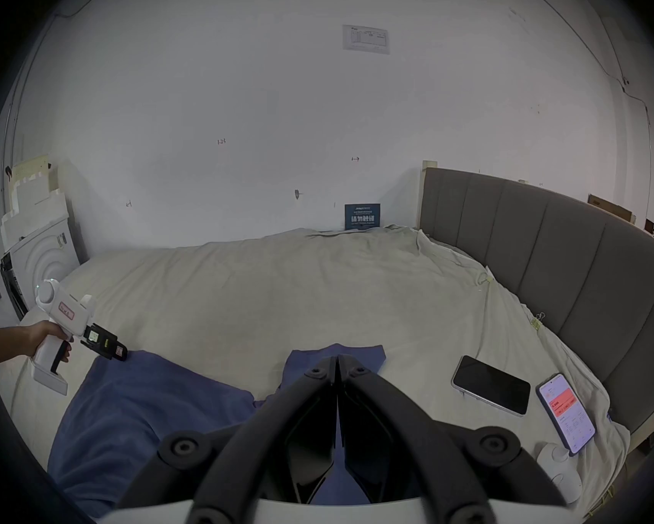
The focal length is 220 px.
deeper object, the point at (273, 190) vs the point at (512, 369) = the point at (273, 190)
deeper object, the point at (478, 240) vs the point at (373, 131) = the point at (373, 131)
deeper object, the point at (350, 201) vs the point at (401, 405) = the point at (350, 201)
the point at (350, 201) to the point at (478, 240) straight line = 615mm
